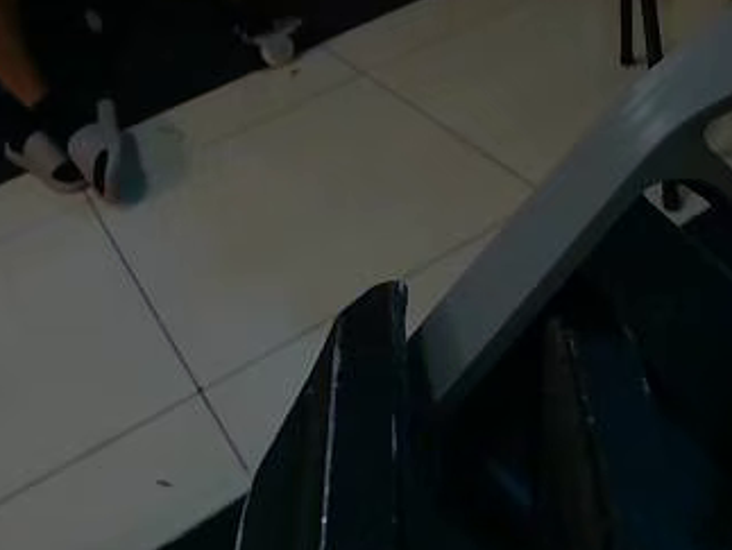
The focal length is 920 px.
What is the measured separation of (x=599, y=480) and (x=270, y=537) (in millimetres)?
26

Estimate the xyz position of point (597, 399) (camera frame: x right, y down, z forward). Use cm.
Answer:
(1.9, 1.0, 7.7)

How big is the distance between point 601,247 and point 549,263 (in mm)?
30

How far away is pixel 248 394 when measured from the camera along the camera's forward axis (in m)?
1.163

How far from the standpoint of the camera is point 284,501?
0.078 metres

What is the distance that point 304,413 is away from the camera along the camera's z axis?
91mm

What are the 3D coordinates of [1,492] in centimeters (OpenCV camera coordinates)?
(-42.7, 25.1, 113.7)

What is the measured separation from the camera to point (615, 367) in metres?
0.080

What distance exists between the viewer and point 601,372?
80 millimetres

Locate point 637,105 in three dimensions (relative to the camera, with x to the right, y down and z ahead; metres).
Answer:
(0.027, -0.017, 0.090)

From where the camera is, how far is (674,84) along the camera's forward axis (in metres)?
0.088

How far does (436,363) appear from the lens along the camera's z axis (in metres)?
0.095

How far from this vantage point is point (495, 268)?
0.314ft

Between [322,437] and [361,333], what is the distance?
1.8cm

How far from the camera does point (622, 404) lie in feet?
0.251
